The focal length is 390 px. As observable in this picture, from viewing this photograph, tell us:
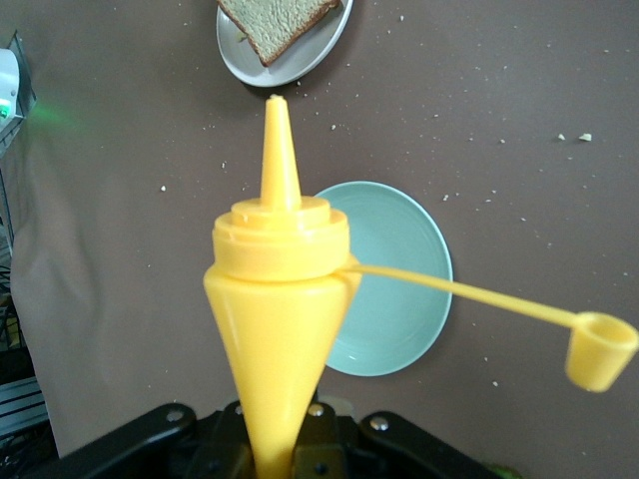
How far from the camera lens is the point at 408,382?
1.287ft

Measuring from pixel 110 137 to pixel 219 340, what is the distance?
0.409 meters

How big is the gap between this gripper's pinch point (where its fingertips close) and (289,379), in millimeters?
67

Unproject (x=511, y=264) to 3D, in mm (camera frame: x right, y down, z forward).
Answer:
(171, 21, 346)

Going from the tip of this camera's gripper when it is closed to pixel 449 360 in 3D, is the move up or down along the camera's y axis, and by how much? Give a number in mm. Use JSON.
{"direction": "down", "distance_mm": 56}

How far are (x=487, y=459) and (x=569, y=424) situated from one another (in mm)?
79

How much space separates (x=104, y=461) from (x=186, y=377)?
0.508 metres

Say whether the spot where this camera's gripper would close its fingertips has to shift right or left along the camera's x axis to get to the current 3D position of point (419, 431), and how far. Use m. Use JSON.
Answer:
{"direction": "right", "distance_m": 0.038}

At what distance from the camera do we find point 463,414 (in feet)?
1.198

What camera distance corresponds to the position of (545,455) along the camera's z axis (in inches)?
13.04

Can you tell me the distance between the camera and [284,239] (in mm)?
96

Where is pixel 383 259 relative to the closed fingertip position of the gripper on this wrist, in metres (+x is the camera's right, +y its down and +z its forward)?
(0.075, -0.040, 0.239)

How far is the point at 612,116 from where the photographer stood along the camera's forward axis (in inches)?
12.24

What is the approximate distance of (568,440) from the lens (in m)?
0.323

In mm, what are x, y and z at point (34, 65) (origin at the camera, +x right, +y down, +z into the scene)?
(-598, -366, 797)

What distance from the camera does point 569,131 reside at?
0.325 meters

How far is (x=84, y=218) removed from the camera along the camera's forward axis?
696 mm

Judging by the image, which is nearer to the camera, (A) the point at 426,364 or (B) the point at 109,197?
(A) the point at 426,364

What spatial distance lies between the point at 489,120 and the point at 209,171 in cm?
36.3

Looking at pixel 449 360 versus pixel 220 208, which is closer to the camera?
pixel 449 360

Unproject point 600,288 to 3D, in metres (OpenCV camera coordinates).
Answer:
(0.228, 0.039, 0.313)

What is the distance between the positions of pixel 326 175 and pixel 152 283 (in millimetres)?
343

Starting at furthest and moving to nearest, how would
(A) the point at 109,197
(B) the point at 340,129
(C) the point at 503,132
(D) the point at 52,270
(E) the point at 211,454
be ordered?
1. (D) the point at 52,270
2. (A) the point at 109,197
3. (B) the point at 340,129
4. (C) the point at 503,132
5. (E) the point at 211,454

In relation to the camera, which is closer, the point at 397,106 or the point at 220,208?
the point at 397,106

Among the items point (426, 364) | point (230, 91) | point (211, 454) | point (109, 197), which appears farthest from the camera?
point (109, 197)

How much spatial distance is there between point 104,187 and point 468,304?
2.030 feet

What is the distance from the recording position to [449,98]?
37.6 cm
